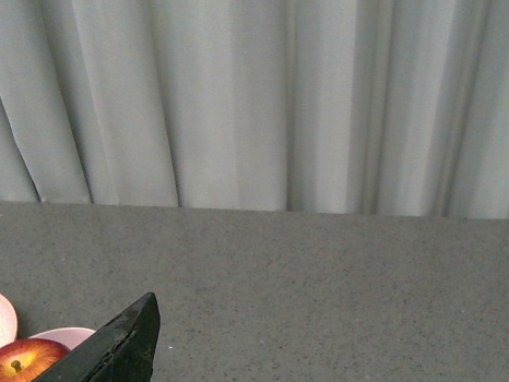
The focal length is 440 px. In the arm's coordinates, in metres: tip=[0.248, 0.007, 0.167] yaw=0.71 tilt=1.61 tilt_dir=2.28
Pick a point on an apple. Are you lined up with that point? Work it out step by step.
Apple: at (4, 375)
Where the gripper would land if it went straight down: below the image
Offset right in the image ~ -0.223 m
Offset up in the image ~ 0.142 m
Image right, in the arm's axes = (cos(yaw), sin(yaw)) = (cos(0.71), sin(0.71)) = (0.758, 0.652)
Image up, in the arm's axes = (-sin(yaw), cos(yaw)) = (-0.652, 0.758)
Move = offset right * image right + offset up * image up = -0.223 * (0.758, 0.652) + 0.142 * (-0.652, 0.758) = (-0.262, -0.038) m
Goal = tip + move = (0.248, 0.007) + (-0.262, -0.038) = (-0.014, -0.031) m
Length of the move = sqrt((-0.262)**2 + (-0.038)**2) = 0.265 m
Lined up (within 0.02 m)? 0.265 >= 0.02, so no
